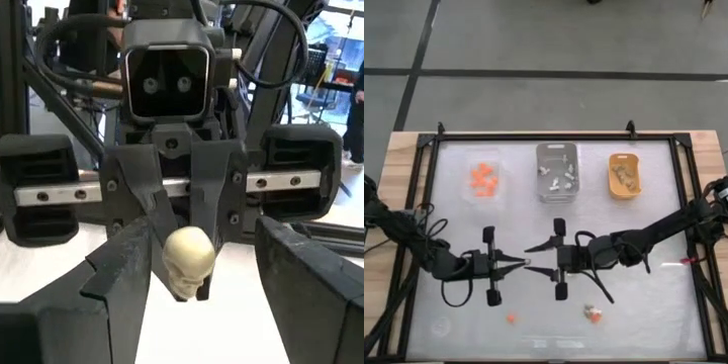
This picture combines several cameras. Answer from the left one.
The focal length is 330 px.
1. How much distance separates the camera from the cream skull at pixel x=187, y=260? Tell me briefly.
It's 10 cm away.
2. Tell me if the cream skull at pixel x=187, y=260 is wider than 3.2 cm.
no
